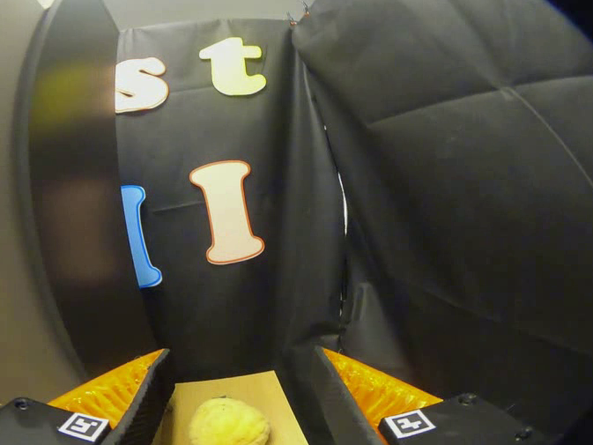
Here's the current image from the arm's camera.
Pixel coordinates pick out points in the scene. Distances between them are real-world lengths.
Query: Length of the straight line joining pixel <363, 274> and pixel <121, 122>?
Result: 81.6 cm
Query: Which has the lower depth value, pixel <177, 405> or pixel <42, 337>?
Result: pixel <42, 337>
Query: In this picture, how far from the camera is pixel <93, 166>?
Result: 34.4 cm
